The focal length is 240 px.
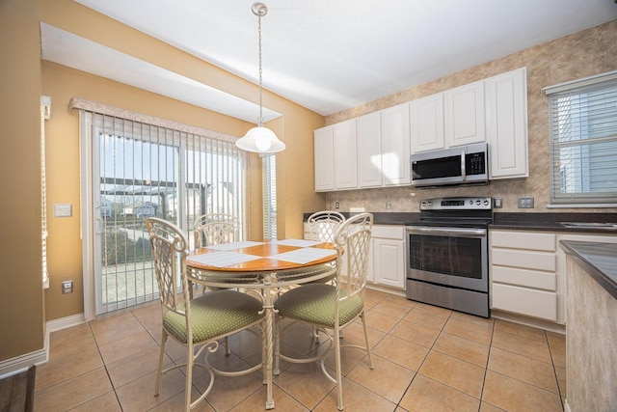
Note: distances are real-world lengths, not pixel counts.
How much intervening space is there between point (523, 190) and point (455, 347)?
1.81 m

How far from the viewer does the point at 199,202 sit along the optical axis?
3.14 meters

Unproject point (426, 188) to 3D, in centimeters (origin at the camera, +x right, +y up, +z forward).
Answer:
(155, 23, 312)

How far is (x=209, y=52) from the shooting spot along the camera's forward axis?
248cm

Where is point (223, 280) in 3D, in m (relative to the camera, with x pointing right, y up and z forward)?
(-0.51, -0.44, 1.42)

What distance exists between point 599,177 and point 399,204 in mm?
1840

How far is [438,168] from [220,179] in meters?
2.81

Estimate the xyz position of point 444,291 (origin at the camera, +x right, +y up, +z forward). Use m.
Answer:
(1.44, -0.90, 2.51)

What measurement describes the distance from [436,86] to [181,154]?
3.35m

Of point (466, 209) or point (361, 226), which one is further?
point (466, 209)

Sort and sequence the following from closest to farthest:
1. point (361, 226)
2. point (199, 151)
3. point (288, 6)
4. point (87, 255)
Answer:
point (361, 226)
point (288, 6)
point (87, 255)
point (199, 151)

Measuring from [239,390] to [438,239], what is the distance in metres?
2.27

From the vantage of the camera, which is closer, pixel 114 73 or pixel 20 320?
pixel 20 320

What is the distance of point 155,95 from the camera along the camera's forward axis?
283 centimetres

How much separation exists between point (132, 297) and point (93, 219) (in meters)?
0.94

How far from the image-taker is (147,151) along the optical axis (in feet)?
8.93

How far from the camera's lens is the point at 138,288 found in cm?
266

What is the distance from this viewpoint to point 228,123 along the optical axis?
3531 millimetres

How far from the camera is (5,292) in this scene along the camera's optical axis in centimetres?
157

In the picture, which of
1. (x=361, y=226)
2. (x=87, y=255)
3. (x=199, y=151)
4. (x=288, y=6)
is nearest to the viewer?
(x=361, y=226)

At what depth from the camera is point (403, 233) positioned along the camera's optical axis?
9.29 ft

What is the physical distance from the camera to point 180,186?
2984mm

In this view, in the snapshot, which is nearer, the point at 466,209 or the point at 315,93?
the point at 466,209
